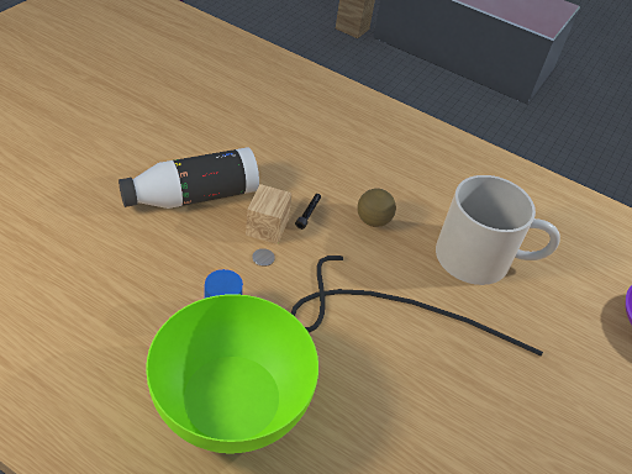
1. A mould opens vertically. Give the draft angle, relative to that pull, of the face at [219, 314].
about 15°
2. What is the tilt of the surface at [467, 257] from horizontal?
about 90°
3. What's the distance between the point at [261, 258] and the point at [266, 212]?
about 5 cm
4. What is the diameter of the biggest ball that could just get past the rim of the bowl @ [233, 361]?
about 14 cm
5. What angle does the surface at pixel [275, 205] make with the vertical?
about 90°
